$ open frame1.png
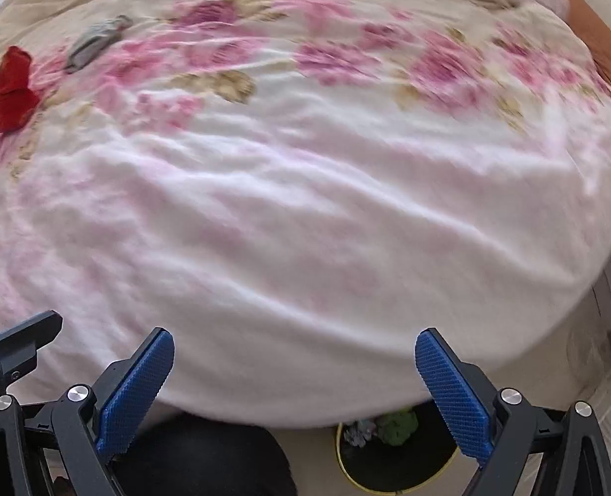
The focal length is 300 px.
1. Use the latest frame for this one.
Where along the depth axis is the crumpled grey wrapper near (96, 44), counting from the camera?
25.4 centimeters.
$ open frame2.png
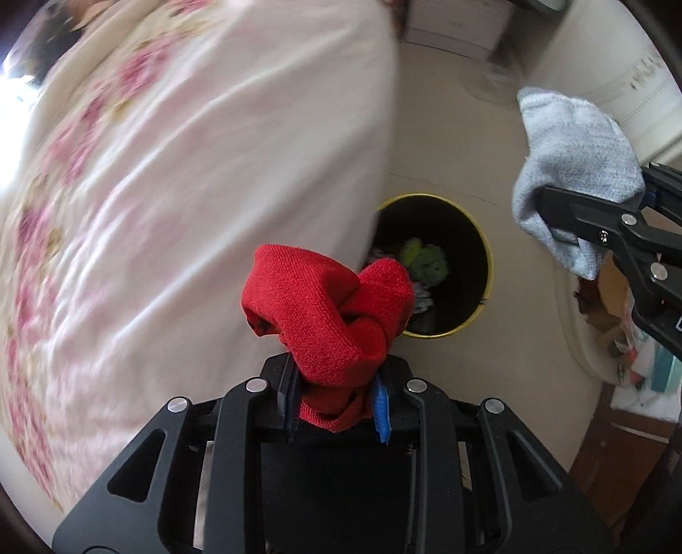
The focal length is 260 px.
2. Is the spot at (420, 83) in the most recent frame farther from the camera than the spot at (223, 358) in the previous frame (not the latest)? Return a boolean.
True
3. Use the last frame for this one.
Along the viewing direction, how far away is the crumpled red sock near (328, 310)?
8.2 centimeters.
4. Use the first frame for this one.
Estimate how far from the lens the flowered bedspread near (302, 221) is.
21.3 centimeters.
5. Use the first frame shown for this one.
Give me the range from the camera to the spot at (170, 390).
18.3 centimeters.
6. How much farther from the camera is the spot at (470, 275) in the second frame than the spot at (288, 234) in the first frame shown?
24.4 centimeters.
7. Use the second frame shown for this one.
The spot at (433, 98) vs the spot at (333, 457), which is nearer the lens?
The spot at (333, 457).
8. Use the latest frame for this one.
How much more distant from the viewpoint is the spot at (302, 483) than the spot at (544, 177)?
4.6 centimeters.
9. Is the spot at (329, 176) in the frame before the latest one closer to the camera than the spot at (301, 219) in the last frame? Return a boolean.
False
